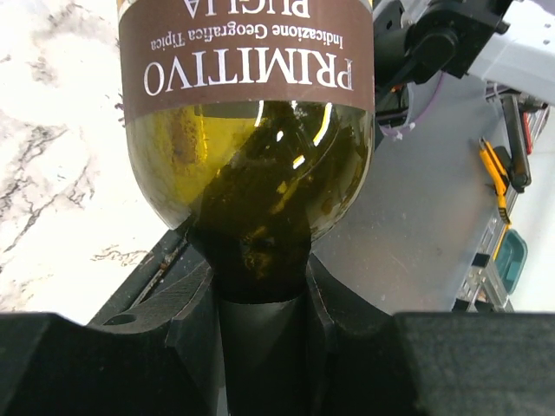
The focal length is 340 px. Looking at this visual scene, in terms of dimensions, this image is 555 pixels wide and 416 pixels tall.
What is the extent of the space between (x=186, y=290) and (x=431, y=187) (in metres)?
0.542

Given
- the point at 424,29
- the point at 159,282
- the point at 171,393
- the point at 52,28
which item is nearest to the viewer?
the point at 171,393

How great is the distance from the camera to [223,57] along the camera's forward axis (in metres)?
0.072

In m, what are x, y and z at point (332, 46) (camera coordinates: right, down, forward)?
(0.012, -0.038, 0.078)

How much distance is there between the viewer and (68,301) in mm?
248

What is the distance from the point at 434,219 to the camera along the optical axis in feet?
1.881

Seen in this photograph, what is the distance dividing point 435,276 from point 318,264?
550 millimetres

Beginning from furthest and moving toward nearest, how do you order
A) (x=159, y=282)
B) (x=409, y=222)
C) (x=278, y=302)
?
(x=409, y=222), (x=159, y=282), (x=278, y=302)

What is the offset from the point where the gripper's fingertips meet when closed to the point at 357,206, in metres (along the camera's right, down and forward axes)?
(0.108, -0.026, 0.295)

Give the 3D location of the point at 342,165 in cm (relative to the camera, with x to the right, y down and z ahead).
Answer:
(1.6, -1.2, 8.9)

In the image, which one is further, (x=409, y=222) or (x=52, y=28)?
(x=409, y=222)

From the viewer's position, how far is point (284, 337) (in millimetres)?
99

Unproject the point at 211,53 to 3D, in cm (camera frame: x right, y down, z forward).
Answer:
(-1.5, -3.4, 7.2)

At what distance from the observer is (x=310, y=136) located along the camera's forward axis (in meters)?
0.079

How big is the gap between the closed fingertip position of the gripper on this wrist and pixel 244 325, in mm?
52

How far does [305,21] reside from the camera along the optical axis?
74 millimetres

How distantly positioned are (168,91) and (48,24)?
223 millimetres

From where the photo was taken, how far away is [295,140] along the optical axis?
78 millimetres

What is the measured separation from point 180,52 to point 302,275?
0.071m

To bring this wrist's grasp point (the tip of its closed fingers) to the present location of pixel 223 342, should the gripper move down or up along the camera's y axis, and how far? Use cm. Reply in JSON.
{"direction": "down", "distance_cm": 2.3}

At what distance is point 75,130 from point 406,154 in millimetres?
425

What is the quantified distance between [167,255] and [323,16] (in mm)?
256

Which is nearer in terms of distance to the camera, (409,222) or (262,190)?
(262,190)

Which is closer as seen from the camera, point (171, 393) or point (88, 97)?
point (171, 393)

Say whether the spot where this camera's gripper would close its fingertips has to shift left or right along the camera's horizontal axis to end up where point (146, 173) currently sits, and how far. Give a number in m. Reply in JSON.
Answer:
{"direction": "left", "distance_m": 0.029}

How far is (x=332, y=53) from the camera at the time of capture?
0.078 meters

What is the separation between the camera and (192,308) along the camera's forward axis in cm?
8.0
